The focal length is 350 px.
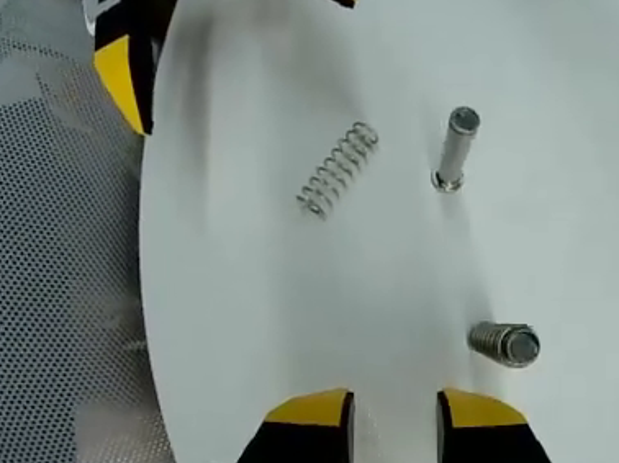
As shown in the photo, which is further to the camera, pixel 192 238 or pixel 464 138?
pixel 192 238

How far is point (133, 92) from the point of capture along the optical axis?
13.1 centimetres

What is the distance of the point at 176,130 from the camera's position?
223 millimetres

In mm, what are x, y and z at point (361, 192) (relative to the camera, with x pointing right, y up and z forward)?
(26, 20, 177)

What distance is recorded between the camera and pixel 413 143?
0.18 meters

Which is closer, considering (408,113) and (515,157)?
(515,157)

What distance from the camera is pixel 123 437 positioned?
0.556 feet

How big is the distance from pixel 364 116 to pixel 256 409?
0.17m

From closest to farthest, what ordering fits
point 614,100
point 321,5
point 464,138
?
point 464,138 < point 614,100 < point 321,5

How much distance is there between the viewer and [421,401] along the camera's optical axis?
0.467ft

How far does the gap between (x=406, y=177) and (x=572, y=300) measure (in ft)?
0.36

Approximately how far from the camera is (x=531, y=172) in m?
0.16

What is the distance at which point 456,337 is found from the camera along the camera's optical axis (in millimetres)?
147

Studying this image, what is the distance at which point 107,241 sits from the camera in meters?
0.22

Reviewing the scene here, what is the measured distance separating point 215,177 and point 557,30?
265 millimetres

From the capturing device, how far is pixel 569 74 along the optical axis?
0.548ft

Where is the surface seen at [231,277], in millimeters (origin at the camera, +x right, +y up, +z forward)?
(-42, -24, 183)

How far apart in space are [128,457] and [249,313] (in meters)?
0.13

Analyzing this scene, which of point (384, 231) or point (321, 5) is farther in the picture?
point (321, 5)

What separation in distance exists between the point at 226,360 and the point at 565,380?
17.5cm

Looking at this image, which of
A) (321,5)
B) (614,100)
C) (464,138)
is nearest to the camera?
(464,138)

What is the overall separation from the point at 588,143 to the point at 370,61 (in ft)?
0.48

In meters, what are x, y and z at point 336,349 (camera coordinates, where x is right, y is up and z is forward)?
(0.012, -0.056, 0.159)
